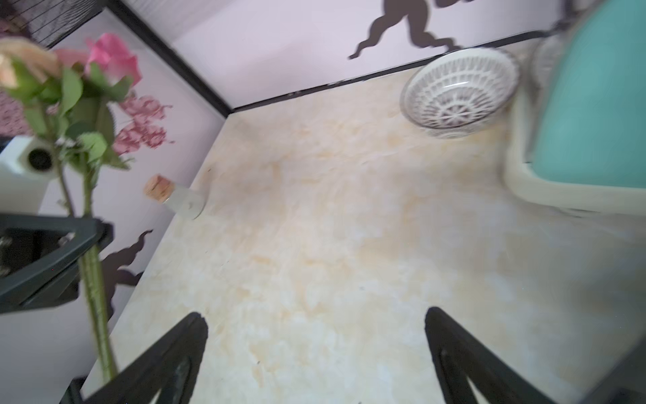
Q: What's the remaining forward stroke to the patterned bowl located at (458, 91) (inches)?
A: 10.4
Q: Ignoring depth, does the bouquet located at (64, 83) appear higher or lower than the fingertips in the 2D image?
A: higher
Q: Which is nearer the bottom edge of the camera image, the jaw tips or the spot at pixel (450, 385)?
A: the spot at pixel (450, 385)
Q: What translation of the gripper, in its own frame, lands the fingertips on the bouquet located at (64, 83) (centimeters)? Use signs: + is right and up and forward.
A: [-25.2, 8.0, 18.2]
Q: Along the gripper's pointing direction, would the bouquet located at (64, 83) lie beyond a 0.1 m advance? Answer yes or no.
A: yes
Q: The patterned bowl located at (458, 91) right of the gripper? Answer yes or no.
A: yes
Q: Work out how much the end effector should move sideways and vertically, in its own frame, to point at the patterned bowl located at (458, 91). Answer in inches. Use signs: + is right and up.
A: [7.4, 2.7]
